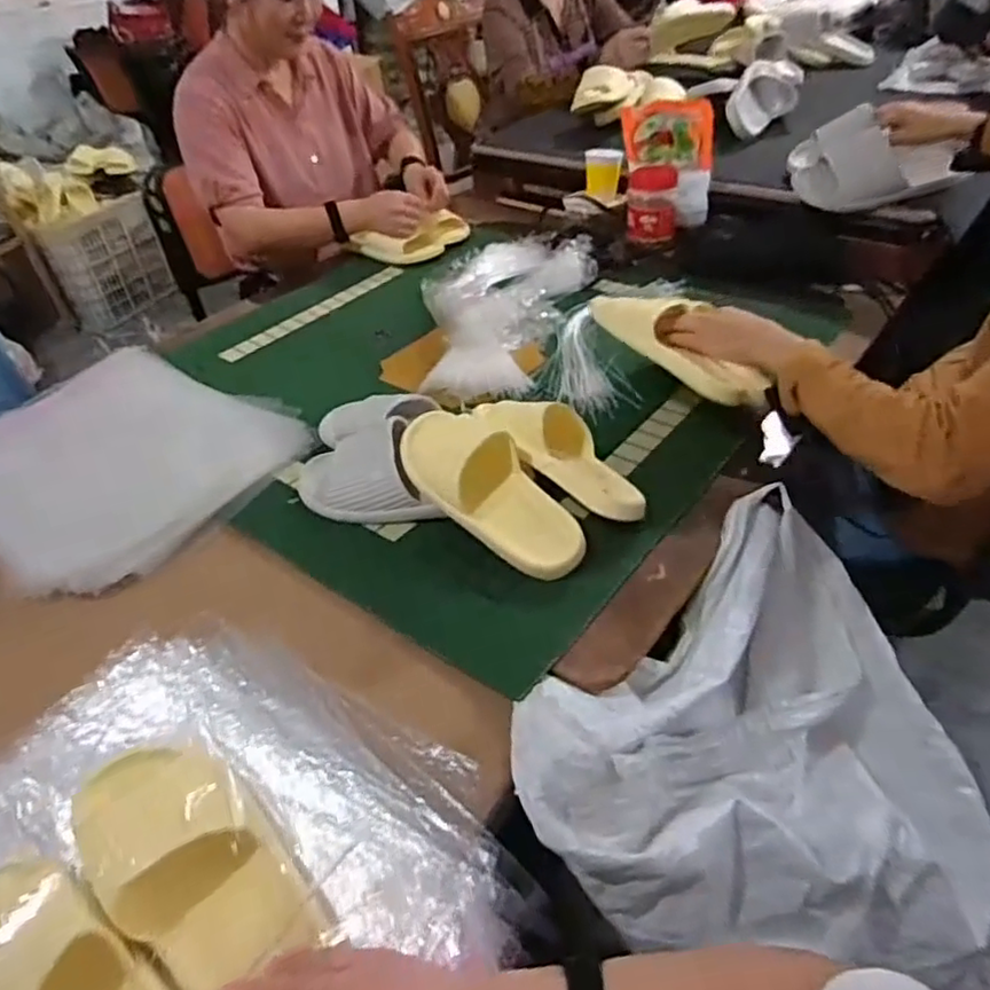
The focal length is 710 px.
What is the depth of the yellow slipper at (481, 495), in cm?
77.9
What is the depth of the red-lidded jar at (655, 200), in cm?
138.2
